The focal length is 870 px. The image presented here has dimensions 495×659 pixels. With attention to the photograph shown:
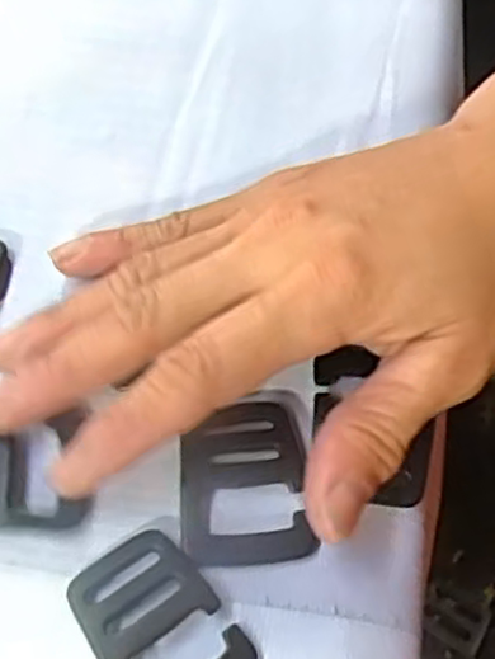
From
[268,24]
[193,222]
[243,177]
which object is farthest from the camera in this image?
[268,24]

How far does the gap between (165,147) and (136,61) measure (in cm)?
3.7

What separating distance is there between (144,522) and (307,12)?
193 millimetres

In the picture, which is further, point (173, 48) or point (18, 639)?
point (173, 48)

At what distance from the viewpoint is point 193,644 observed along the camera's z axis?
0.21 m

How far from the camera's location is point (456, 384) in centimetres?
21.8

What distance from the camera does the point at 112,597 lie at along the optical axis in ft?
0.68

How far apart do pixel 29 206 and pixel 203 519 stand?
4.39 inches

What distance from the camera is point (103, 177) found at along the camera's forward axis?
27.1 cm

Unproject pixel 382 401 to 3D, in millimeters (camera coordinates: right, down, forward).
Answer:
(32, 18, 216)

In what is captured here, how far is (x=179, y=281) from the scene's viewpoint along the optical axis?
22.1cm

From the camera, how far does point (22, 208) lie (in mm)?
262

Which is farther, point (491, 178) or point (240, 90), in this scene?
point (240, 90)

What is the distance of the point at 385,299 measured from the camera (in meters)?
0.21

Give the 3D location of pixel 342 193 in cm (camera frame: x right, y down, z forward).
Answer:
(2.4, -3.5, 22.5)

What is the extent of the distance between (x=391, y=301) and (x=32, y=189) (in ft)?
0.40

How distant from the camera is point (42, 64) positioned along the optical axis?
0.949 feet

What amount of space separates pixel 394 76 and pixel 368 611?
0.584ft

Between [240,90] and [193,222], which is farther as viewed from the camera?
[240,90]

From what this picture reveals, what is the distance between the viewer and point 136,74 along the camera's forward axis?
291 mm

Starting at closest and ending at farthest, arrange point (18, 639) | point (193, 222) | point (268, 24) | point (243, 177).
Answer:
1. point (18, 639)
2. point (193, 222)
3. point (243, 177)
4. point (268, 24)

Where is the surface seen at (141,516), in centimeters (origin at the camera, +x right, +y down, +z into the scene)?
(-2.8, 4.8, 22.2)

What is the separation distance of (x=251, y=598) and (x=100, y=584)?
37 millimetres
